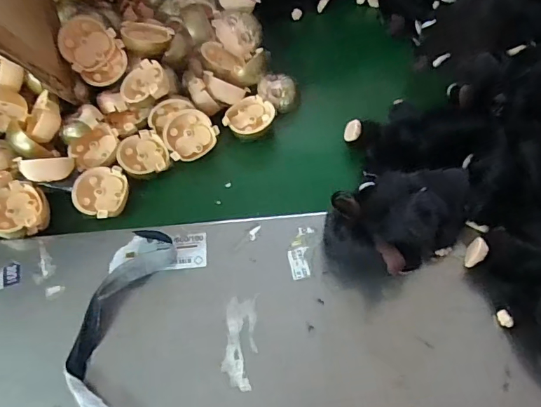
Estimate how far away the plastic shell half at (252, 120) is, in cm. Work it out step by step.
Edges: (267, 100), (234, 136)
Physical size ~ 4.9 cm
Apparent size = sqrt((267 - 234)**2 + (136 - 100)**2) = 49 px
Focal length ~ 450 px
Distance = focal length * physical size / apparent size = 450 * 4.9 / 49 = 45.0 cm
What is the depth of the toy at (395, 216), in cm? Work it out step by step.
Edges: (323, 224), (465, 224)
Physical size ~ 11.2 cm
Apparent size = 465 - 323 = 142 px
Distance = focal length * physical size / apparent size = 450 * 11.2 / 142 = 35.5 cm
